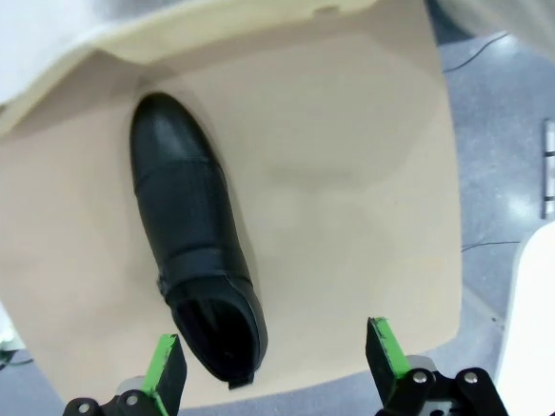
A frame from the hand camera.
how about the spot at (157, 77), is it farther than 30 in from the camera
True or false?

False.

Could you estimate how far the spot at (35, 409) is from the camera? Use a full sentence.

The spot at (35, 409) appears at a camera distance of 57 in.

depth of the spot at (301, 258)
Use a full sentence.

The spot at (301, 258) is at a depth of 13 in.

